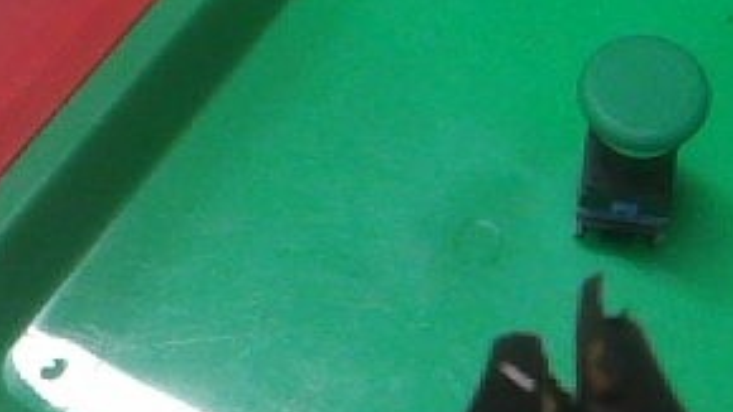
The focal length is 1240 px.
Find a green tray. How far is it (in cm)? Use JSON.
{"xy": [205, 332], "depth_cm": 38.4}
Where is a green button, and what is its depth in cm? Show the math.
Location: (643, 89)
Edge pixels: (599, 49), (687, 137)
Apparent size = √((687 − 599)² + (137 − 49)²) = 124 px
True size ≈ 3.6 cm
Distance = focal length × true size ÷ apparent size = 1240 × 3.6 ÷ 124 = 36.0 cm
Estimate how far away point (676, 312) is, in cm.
39.8
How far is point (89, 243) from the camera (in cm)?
39.4
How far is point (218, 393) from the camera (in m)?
0.375
